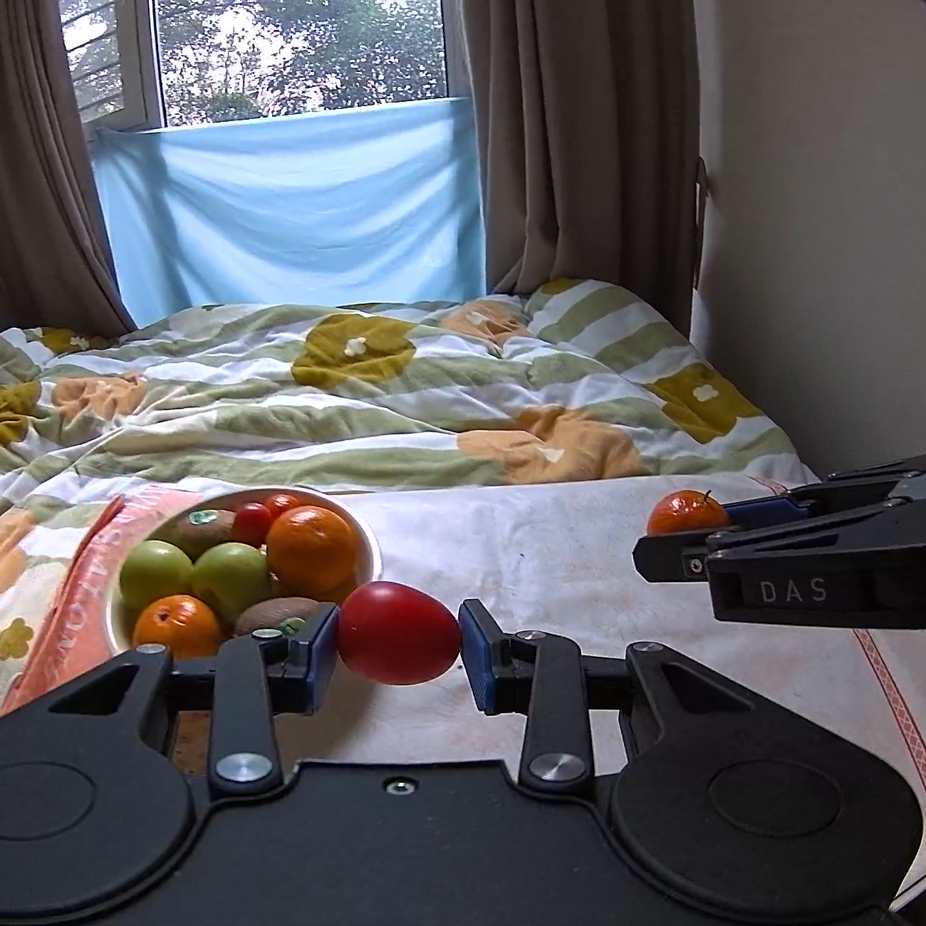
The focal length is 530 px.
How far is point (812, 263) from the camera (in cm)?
77.9
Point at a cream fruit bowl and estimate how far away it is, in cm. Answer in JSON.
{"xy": [370, 548], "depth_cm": 35.9}
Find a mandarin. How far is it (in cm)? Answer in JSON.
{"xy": [688, 511], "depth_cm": 18.9}
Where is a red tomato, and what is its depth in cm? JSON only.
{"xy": [399, 632], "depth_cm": 13.3}
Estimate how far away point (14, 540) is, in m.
0.717
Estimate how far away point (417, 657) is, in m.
0.133
